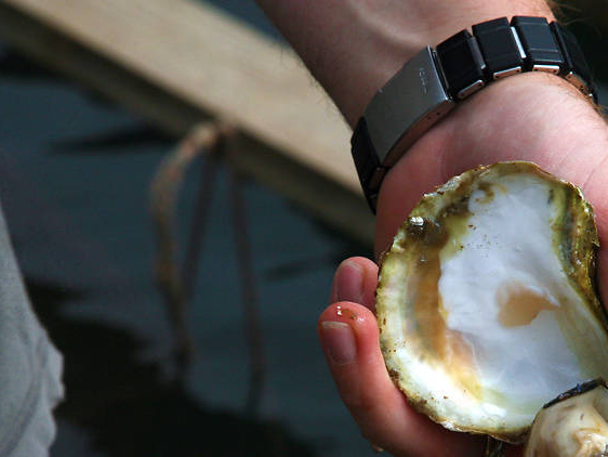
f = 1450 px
- the wristwatch @ (458,83) distance to camera (inches): 18
- length estimate for the wristwatch @ (458,83) (inches): 3
- grip width for the open oyster @ (493,299) (inches): 3
- estimated depth of the open oyster @ (493,299) (inches): 18
